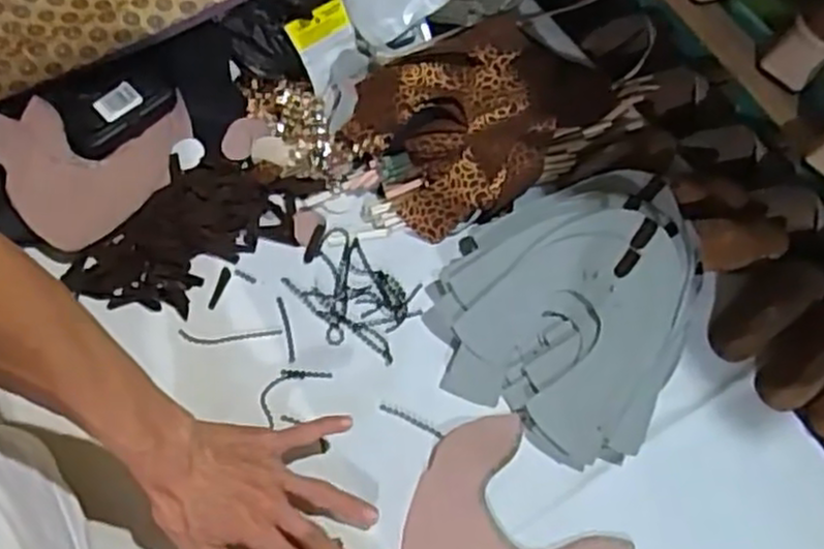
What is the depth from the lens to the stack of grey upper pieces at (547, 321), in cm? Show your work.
Opposite edges: (582, 181), (582, 470)
True span parallel to the image plane ≈ 25.5 cm
Span in pixels = 470 − 181 = 289 px
Focal length ≈ 750 px
Depth = focal length × true span ÷ span in pixels = 750 × 25.5 ÷ 289 = 66.2 cm
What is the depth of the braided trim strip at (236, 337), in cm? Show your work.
Opposite edges: (178, 335), (281, 335)
True span parallel to the image plane ≈ 9.1 cm
Span in pixels = 281 − 178 = 103 px
Depth = focal length × true span ÷ span in pixels = 750 × 9.1 ÷ 103 = 66.3 cm
